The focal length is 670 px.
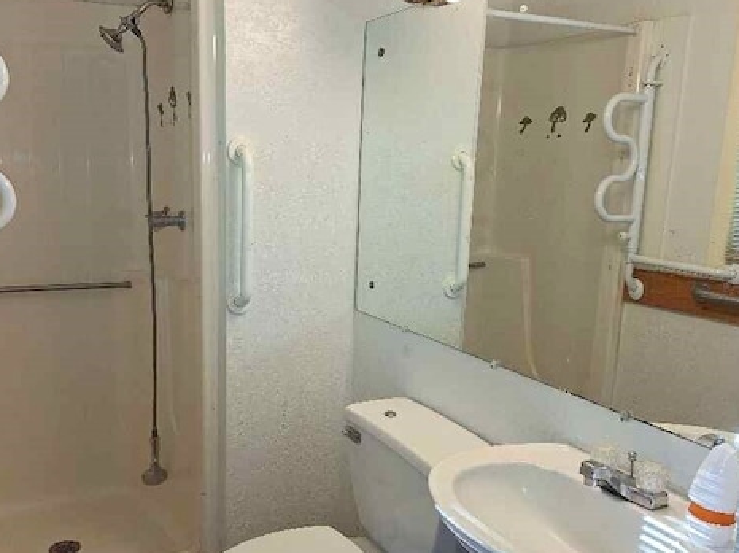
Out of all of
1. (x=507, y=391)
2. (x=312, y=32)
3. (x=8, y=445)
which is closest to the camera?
(x=507, y=391)

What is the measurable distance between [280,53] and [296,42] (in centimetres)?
6

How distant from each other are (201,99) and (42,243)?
1.06 m

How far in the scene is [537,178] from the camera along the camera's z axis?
5.05ft

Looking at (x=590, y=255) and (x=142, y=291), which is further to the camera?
(x=142, y=291)

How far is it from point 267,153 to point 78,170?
103cm

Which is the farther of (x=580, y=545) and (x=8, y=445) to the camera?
(x=8, y=445)

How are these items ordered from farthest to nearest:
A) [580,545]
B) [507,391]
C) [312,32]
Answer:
[312,32] → [507,391] → [580,545]

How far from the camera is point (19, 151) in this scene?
7.81 feet

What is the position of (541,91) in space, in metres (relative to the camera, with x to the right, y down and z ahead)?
(0.37, -0.41, 1.54)

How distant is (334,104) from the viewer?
1957mm

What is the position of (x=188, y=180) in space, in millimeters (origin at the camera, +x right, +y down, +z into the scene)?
(-574, -304, 2100)

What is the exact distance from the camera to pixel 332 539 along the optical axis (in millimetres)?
1596

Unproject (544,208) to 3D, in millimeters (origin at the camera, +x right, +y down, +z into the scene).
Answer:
(382, -147, 1525)

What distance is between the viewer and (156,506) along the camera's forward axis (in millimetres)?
2454

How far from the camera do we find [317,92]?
75.7 inches

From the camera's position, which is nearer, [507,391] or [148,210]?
[507,391]

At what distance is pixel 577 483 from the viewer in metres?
1.21

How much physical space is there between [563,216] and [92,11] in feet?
6.35

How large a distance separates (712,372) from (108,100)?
7.24ft

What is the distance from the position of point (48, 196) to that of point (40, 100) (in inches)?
13.5

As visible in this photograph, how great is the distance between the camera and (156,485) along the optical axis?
250 cm

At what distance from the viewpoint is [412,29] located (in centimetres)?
184
